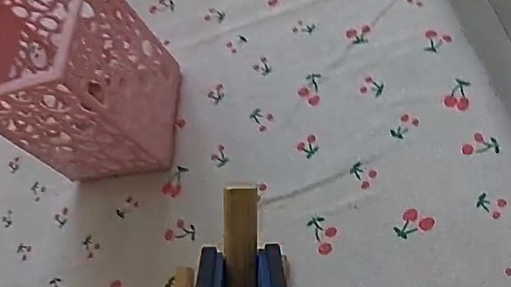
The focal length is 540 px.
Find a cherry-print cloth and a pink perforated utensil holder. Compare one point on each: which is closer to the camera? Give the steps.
Cherry-print cloth: at (335, 87), depth ≈ 27.2 cm
Pink perforated utensil holder: at (67, 74), depth ≈ 21.3 cm
Compare the depths: 21.3 < 27.2
Answer: pink perforated utensil holder
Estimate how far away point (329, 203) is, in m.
0.24
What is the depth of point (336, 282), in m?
0.23
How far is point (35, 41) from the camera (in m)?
0.27
